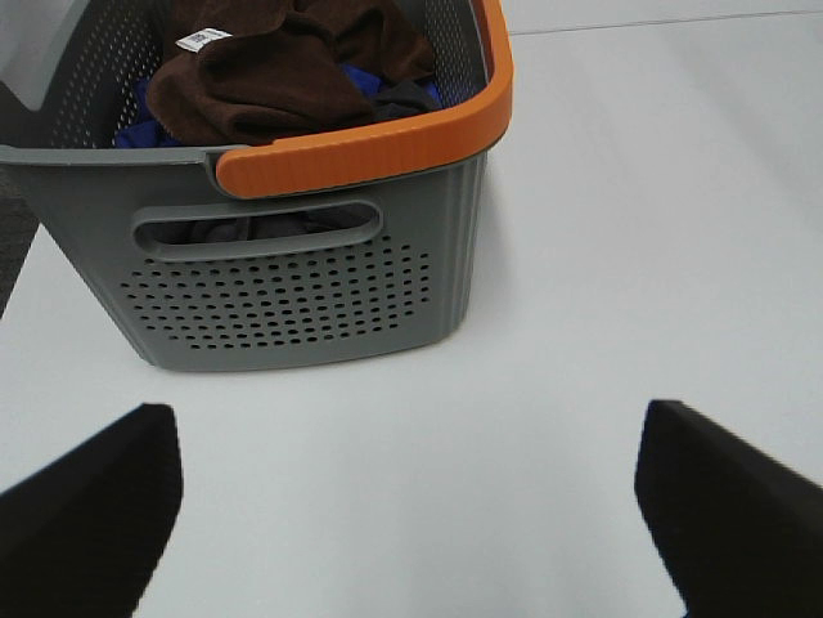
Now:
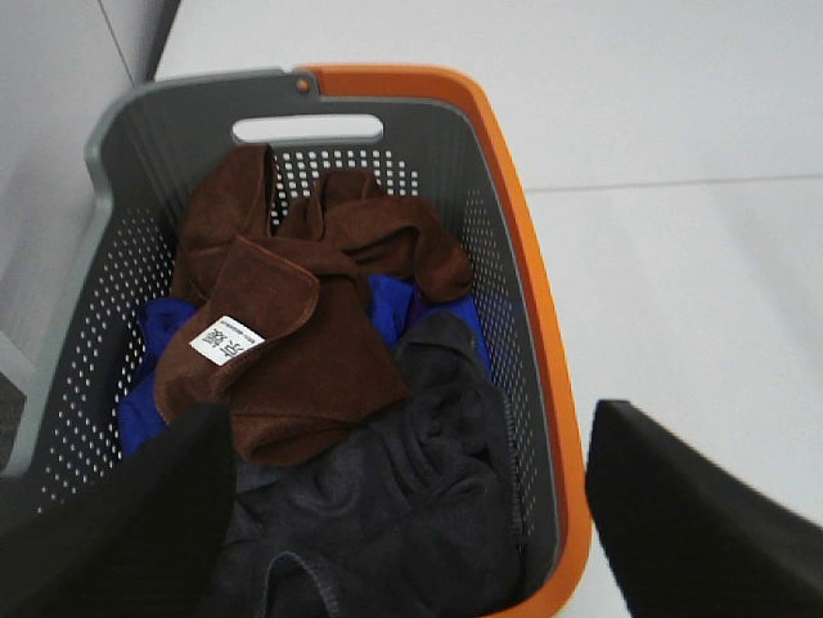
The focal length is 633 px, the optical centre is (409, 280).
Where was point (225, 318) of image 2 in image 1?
[208, 29]
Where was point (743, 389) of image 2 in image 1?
[688, 158]
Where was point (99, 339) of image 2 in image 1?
[95, 80]
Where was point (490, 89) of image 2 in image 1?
out of view
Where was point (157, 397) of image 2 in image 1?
[148, 98]
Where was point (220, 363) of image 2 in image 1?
[201, 49]
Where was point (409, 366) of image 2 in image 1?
[376, 110]
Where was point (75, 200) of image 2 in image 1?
hidden
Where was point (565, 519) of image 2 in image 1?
[493, 74]
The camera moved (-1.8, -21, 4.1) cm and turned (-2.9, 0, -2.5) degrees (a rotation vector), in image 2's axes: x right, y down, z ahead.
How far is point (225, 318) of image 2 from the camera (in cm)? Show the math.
In image 1: (208, 29)
Lens distortion: small
With the camera's turn undone = (208, 29) rotated by (2.9, 0, 2.5) degrees = (216, -18)
Disparity in y = -18 - 318 = -336 px
Pixels from centre = -18 - 280 = -298 px
Depth = (focal length * move down - pixels from centre * move ahead) / disparity = (633 * (-21) - (-298) * 4.1) / (-336) = (-13293 - (-1221.8)) / (-336) = -12071.2 / (-336) = 35.9 cm
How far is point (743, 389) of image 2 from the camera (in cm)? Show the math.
In image 1: (688, 158)
Lens distortion: small
With the camera's turn undone = (688, 158) rotated by (2.9, 0, 2.5) degrees = (697, 137)
Disparity in y = 137 - 389 = -252 px
Pixels from centre = 137 - 280 = -143 px
Depth = (focal length * move down - pixels from centre * move ahead) / disparity = (633 * (-21) - (-143) * 4.1) / (-252) = (-13293 - (-586.3)) / (-252) = -12706.7 / (-252) = 50.4 cm
